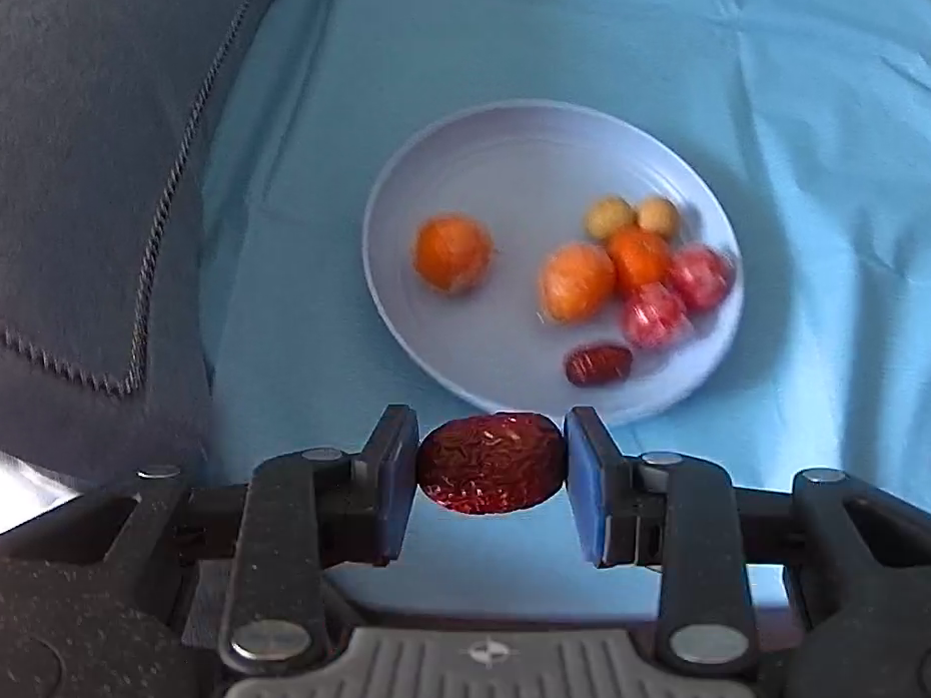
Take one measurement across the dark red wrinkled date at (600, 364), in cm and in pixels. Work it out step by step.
True size: about 3.3 cm
Endpoints: (564, 369), (632, 360)
Size in pixels = sqrt((632 - 564)^2 + (369 - 360)^2) = 69 px
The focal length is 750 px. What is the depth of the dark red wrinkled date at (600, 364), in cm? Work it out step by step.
Distance from the camera = focal length * true size / size in pixels = 750 * 3.3 / 69 = 35.9 cm
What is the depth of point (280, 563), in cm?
7.3
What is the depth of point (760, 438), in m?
0.350
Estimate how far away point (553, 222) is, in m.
0.403
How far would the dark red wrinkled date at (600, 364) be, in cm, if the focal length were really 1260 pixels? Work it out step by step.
Distance from the camera = focal length * true size / size in pixels = 1260 * 3.3 / 69 = 60.3 cm
